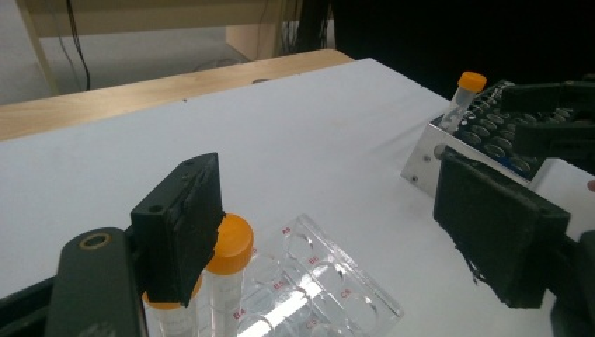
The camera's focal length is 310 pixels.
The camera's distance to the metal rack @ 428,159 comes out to 32.1 centimeters.
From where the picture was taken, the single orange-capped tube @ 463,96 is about 28.2 centimeters away.
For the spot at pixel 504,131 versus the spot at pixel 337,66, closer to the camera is the spot at pixel 504,131.
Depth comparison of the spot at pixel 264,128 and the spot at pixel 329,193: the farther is the spot at pixel 264,128.
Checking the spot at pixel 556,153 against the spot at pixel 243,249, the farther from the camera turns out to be the spot at pixel 556,153.
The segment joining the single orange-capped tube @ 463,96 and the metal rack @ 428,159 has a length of 7.1 centimeters.
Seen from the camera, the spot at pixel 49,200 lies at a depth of 24.9 centimeters.
